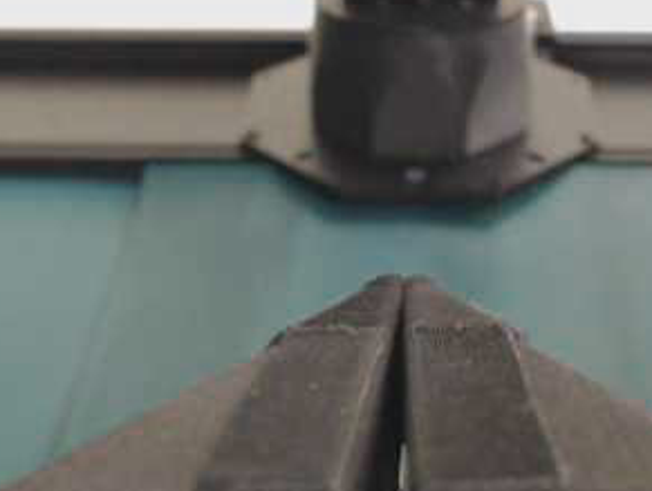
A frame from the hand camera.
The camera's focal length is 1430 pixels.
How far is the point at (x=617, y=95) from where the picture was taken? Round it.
As far as I can tell, the point at (x=617, y=95) is 87 cm from the camera.
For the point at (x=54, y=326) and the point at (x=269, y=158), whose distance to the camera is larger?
In terms of distance to the camera, between the point at (x=54, y=326) and the point at (x=269, y=158) the larger belongs to the point at (x=269, y=158).
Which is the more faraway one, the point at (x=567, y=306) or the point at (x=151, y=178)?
Between the point at (x=567, y=306) and the point at (x=151, y=178), the greater distance from the camera belongs to the point at (x=151, y=178).
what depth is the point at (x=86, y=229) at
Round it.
From the viewpoint of this photo, the point at (x=86, y=229) is 74 cm away.
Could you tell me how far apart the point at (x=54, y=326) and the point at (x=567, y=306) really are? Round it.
Measured point to point, the point at (x=54, y=326) and the point at (x=567, y=306) are 24 cm apart.
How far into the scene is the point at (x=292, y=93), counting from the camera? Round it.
The z-distance from the camera to the point at (x=292, y=93) is 85 cm.
